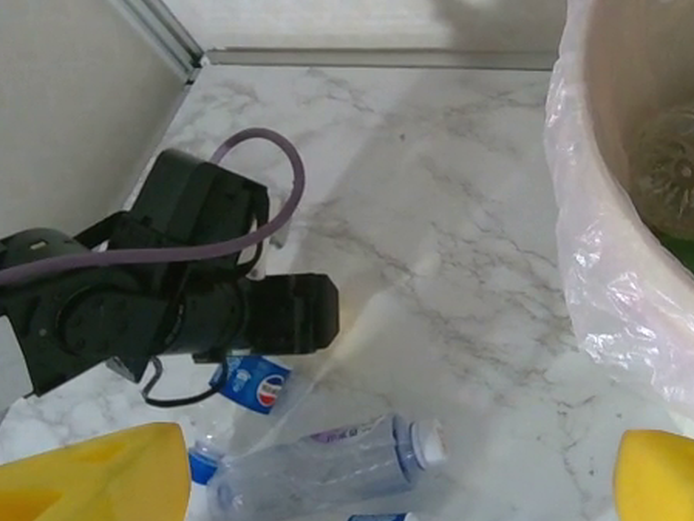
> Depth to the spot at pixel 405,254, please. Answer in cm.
The spot at pixel 405,254 sits about 55.5 centimetres away.
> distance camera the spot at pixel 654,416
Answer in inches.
It's 16.2 inches away.
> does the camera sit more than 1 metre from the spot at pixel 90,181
No.
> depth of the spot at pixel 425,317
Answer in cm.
Depth: 51.9 centimetres.
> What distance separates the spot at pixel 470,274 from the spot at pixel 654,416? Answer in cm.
I'd say 18.0 centimetres.
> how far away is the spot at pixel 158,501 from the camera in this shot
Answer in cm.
It's 8.8 centimetres away.
